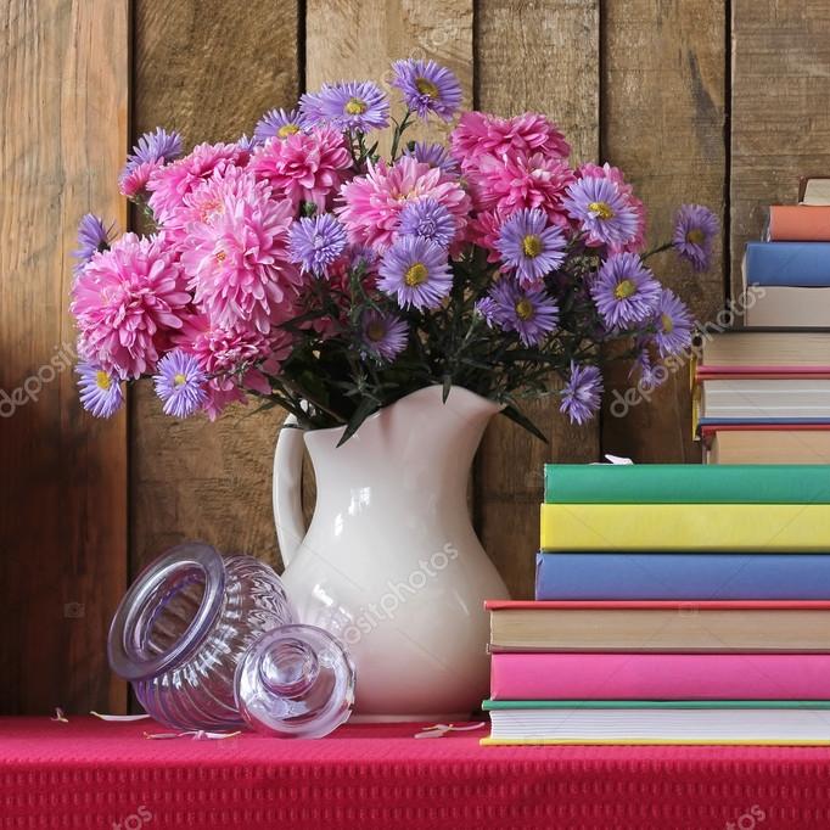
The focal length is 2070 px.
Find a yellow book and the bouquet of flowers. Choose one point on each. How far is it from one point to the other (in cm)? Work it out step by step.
Yellow book: at (714, 527), depth: about 114.9 cm
Bouquet of flowers: at (374, 264), depth: about 121.6 cm
Difference across the image: about 24.9 cm
Depth difference = 121.6 - 114.9 = 6.7 cm
Distance = sqrt(difference across the image^2 + depth difference^2) = sqrt(24.9^2 + 6.7^2) = 25.8 cm
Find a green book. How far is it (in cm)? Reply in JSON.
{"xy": [714, 482], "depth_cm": 115.9}
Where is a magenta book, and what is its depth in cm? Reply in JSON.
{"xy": [708, 674], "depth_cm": 112.1}
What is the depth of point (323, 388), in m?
1.271
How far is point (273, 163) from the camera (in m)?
1.248
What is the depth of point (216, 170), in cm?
125.6
